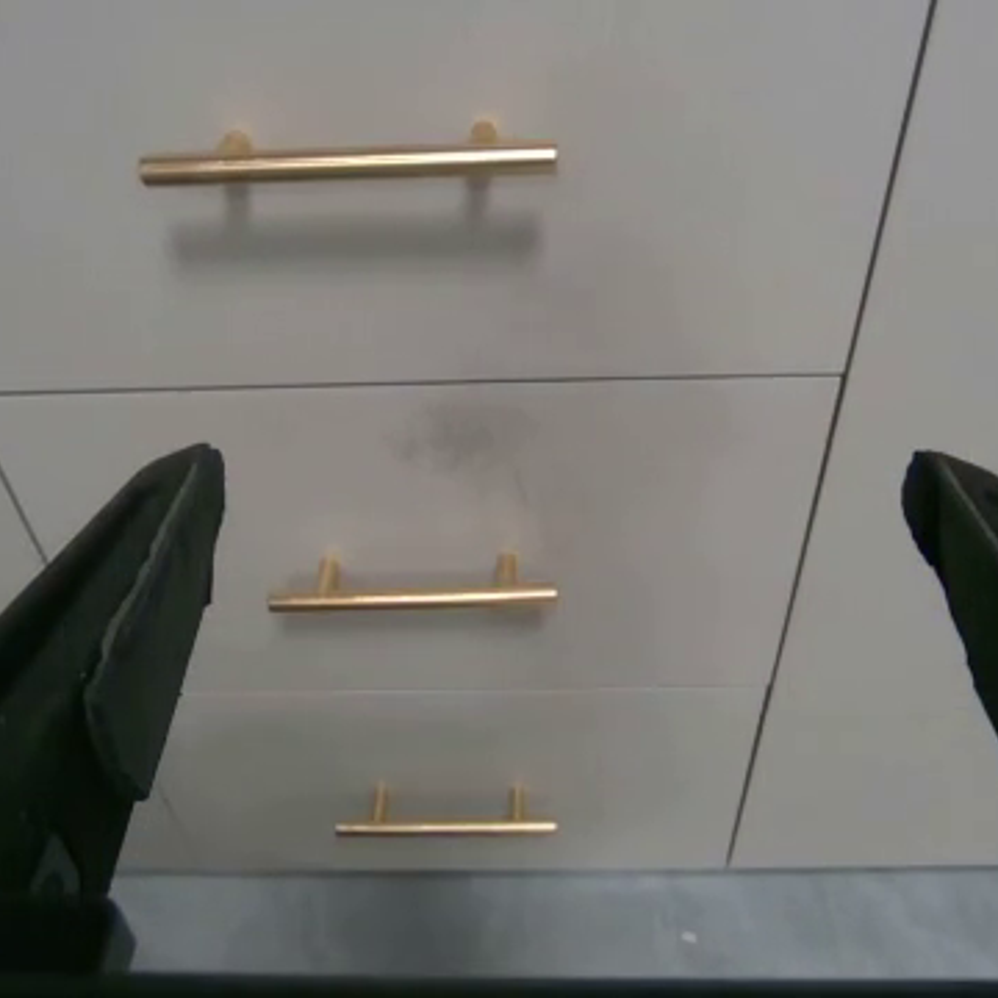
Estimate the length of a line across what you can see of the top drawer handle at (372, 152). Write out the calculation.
True span ~ 15.3 cm
Endpoints: (142, 160), (555, 147)
Span in pixels = sqrt((555 - 142)**2 + (160 - 147)**2) = 413 px
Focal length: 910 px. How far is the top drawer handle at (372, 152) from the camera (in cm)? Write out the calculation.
Depth = focal length * true span / span in pixels = 910 * 15.3 / 413 = 33.7 cm
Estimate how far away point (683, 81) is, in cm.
33.4
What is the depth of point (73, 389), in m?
0.423
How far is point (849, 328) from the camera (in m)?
0.412
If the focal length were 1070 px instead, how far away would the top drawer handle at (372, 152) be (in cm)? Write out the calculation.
Depth = focal length * true span / span in pixels = 1070 * 15.3 / 413 = 39.6 cm
